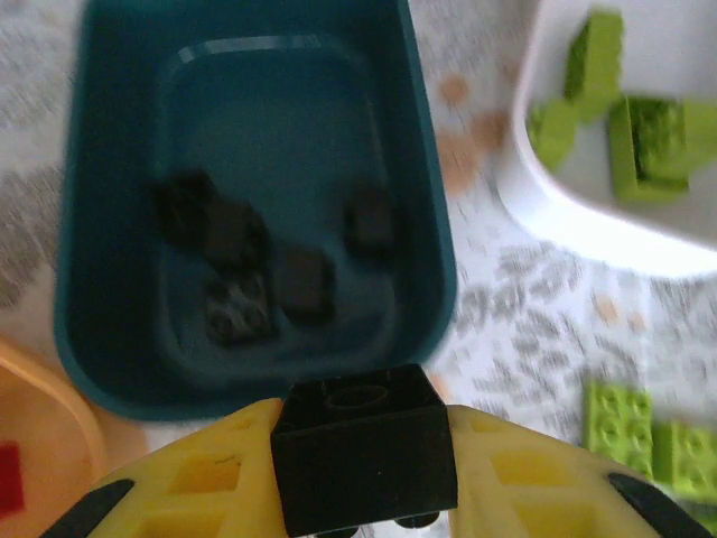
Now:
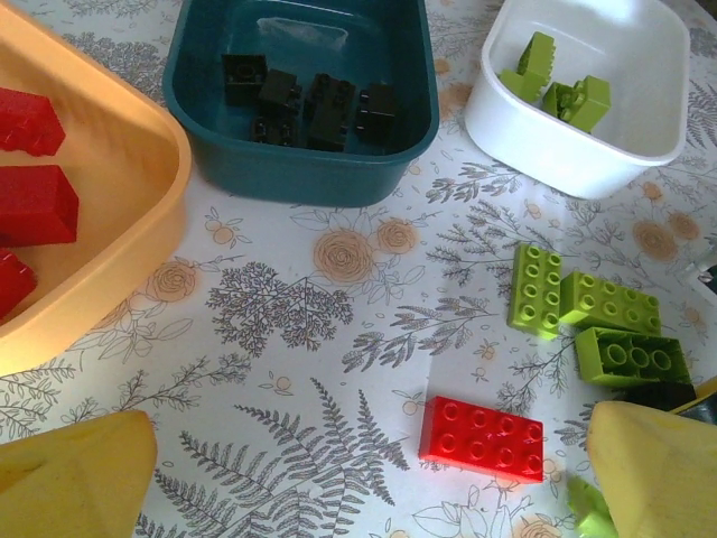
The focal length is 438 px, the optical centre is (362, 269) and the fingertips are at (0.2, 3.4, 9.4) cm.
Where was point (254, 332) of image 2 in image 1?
out of view
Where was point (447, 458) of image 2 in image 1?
out of view
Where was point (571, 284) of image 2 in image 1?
[669, 445]
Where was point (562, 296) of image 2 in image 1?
[656, 463]
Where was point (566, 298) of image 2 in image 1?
[661, 467]
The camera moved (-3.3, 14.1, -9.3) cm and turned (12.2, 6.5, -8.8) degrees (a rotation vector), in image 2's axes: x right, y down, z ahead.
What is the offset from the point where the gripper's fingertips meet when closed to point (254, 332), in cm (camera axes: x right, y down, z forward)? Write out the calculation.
In image 1: out of view, so can't triangulate
Depth ≈ 25.3 cm
Right of the camera = (x − centre x) × depth / focal length = (254 − 362) × 25.3 / 438 = -6.2 cm
Down from the camera = (y − centre y) × depth / focal length = (332 − 269) × 25.3 / 438 = 3.6 cm
From the fingertips = (right, down, depth) − fingertips = (-6.2, 3.6, 25.3) − (0.2, 3.4, 9.4) = (-6.4, 0.2, 15.9) cm
Between the fingers? no
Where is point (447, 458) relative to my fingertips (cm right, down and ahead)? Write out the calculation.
In image 1: out of view, so can't triangulate
Depth ≈ 22.3 cm
Right of the camera = (x − centre x) × depth / focal length = (447 − 362) × 22.3 / 438 = 4.3 cm
Down from the camera = (y − centre y) × depth / focal length = (458 − 269) × 22.3 / 438 = 9.6 cm
From the fingertips = (right, down, depth) − fingertips = (4.3, 9.6, 22.3) − (0.2, 3.4, 9.4) = (4.1, 6.2, 12.9) cm
Between the fingers? no
